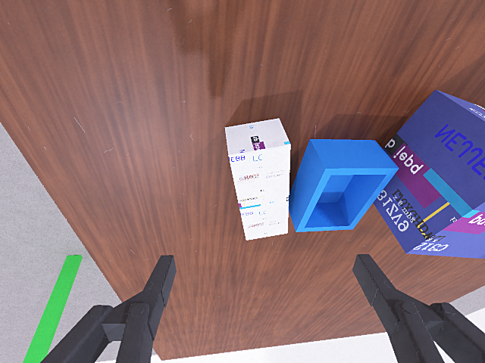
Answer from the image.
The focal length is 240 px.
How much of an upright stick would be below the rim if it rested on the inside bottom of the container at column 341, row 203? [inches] 1.1
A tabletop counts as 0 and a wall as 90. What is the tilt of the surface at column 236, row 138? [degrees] 90
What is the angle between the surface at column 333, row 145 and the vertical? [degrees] 0
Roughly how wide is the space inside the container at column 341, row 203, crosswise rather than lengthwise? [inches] 1.7
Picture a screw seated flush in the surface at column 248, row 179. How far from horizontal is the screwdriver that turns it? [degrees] 90
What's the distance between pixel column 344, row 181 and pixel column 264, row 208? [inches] 3.2
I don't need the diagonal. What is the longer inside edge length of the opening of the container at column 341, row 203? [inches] 2.5
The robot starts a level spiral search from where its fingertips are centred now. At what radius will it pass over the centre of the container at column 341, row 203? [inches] 3.1
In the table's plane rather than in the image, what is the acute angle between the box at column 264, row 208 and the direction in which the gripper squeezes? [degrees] 83
